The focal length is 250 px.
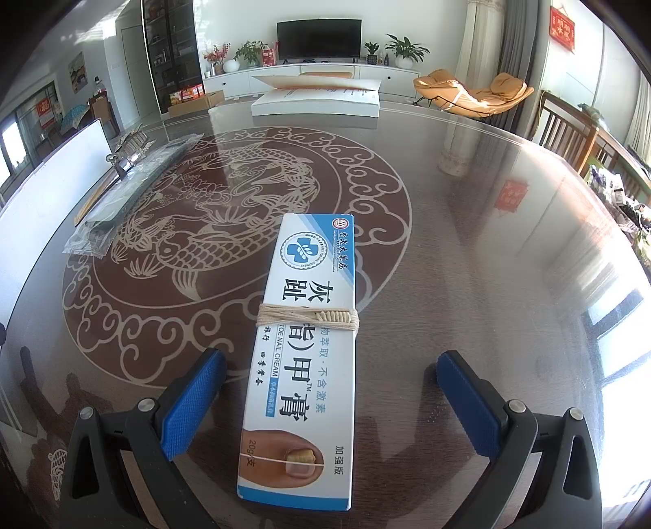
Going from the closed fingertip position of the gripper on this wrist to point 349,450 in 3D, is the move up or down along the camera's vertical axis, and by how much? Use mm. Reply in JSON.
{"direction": "down", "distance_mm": 22}

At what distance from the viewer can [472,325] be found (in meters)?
0.125

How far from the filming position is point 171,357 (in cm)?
11.3

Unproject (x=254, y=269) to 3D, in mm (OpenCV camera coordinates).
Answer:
(-46, -6, 148)

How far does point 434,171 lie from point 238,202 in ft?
0.620

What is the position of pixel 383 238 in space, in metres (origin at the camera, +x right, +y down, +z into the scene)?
(0.036, -0.027, 0.163)

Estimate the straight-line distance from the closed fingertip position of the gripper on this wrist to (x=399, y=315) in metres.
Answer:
0.041

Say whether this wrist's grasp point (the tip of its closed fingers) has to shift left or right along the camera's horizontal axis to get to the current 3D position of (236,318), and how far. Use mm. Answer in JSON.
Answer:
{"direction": "left", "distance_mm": 51}

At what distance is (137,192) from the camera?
199mm

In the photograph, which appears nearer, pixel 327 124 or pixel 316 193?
pixel 316 193

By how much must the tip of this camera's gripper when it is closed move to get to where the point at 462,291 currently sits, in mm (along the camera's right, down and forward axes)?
(80, -29, 9)

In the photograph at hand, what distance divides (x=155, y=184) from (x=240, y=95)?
287.4 cm

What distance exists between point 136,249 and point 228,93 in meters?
3.047

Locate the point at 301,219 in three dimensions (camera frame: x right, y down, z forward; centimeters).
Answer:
(-1.5, -3.3, 13.7)

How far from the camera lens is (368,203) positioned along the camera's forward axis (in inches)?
7.29

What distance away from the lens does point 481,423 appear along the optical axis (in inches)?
2.51

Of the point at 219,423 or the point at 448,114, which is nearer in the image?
the point at 219,423

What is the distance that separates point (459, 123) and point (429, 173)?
25.8 centimetres

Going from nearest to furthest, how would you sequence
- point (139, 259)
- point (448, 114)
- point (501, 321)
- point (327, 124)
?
1. point (501, 321)
2. point (139, 259)
3. point (327, 124)
4. point (448, 114)

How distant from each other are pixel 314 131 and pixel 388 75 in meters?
2.521

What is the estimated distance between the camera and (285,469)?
6.5 centimetres

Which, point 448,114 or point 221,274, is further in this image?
point 448,114

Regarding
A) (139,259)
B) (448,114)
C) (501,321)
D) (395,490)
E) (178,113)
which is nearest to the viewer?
(395,490)

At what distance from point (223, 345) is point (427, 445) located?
11.1 centimetres

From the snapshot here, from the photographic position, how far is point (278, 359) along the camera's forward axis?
0.092 m

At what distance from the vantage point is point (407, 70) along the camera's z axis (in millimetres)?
1775

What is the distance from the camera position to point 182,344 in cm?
11.8
